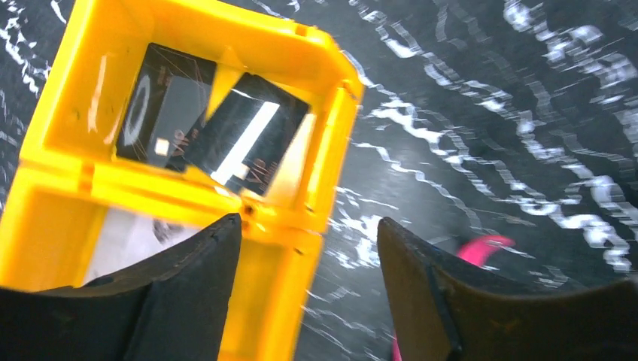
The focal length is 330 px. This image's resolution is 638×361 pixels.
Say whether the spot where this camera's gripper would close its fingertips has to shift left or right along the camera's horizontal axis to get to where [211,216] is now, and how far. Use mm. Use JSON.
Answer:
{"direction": "left", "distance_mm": 55}

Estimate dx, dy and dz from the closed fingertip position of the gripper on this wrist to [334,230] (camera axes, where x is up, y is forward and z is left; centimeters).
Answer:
(-2.2, 12.5, -2.0)

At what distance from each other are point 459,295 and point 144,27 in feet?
0.852

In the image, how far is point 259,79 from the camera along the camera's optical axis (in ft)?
0.861

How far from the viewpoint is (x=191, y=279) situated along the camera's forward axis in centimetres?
8.9

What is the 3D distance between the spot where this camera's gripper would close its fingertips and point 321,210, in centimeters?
8.1

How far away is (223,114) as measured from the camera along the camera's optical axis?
0.257 meters

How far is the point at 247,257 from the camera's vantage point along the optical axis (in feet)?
0.836

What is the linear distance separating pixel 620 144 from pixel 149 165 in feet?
1.439

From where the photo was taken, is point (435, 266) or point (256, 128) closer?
point (435, 266)

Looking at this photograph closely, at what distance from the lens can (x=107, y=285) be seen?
7.0 cm

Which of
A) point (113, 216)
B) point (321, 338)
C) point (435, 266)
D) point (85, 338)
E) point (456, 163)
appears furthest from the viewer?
point (456, 163)

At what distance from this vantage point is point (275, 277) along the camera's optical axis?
0.784 feet

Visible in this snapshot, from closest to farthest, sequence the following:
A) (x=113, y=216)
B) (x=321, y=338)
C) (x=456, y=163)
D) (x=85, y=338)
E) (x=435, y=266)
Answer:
(x=85, y=338) → (x=435, y=266) → (x=113, y=216) → (x=321, y=338) → (x=456, y=163)

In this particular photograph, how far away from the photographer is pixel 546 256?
0.304m

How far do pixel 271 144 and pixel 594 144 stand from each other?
31.5 centimetres

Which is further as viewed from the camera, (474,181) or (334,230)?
(474,181)

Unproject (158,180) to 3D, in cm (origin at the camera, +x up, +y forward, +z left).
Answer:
(0.2, 18.2, 8.7)

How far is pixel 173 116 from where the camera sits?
0.251m

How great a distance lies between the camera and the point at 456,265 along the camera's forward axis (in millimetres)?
87

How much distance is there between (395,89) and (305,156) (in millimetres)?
102

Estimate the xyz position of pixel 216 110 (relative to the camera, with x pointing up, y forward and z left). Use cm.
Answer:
(5.7, 25.6, 7.6)

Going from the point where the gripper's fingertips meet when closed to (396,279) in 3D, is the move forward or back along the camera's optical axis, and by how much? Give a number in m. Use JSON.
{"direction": "back", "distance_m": 0.034}

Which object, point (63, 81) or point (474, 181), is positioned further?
point (474, 181)

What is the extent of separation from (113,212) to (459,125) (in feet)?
0.973

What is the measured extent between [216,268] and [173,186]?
0.088 meters

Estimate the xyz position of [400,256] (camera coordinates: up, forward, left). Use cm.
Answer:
(-2.5, 11.1, -3.0)
